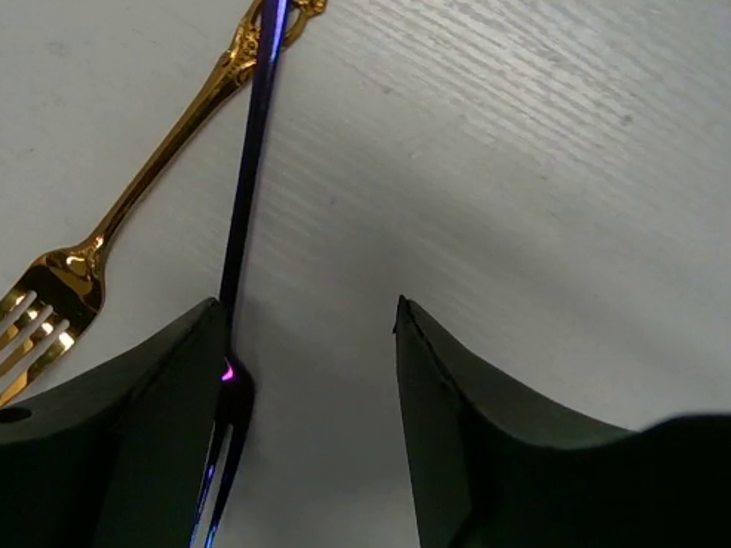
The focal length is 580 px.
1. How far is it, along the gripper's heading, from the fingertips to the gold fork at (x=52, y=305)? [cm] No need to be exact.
2 centimeters.
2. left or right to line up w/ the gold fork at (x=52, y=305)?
Left.
